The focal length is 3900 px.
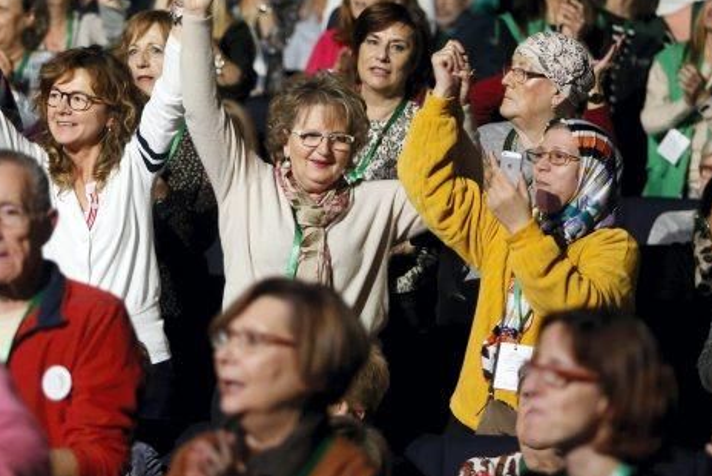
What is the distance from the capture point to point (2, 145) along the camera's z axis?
10326mm

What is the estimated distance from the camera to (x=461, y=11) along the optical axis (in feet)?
54.2

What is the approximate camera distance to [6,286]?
7514mm

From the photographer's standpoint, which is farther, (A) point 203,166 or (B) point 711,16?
(B) point 711,16

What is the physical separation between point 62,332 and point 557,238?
2834mm

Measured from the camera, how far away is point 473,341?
33.7 ft

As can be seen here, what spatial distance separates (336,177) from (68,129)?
732 millimetres

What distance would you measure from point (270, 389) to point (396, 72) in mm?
5348

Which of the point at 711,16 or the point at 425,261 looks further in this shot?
the point at 711,16

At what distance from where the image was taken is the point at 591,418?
6784 mm

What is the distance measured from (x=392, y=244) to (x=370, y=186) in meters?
0.17

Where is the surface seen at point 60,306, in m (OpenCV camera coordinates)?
(-0.56, 0.13, 7.45)

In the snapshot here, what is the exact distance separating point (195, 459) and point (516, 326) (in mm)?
3582

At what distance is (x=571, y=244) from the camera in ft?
32.9

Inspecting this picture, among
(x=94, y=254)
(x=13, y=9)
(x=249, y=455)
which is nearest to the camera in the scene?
(x=249, y=455)

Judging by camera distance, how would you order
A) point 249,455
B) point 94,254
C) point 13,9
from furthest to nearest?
point 13,9 > point 94,254 > point 249,455

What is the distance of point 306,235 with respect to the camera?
33.8 feet

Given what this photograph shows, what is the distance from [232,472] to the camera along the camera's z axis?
255 inches

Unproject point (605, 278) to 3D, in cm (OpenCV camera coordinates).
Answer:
(62, 10, 973)

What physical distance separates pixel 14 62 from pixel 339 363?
7757mm

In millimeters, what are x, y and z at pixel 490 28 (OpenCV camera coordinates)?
(546, -852, 15891)

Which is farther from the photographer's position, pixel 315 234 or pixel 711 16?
pixel 711 16

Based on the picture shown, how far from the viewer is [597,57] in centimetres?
1524
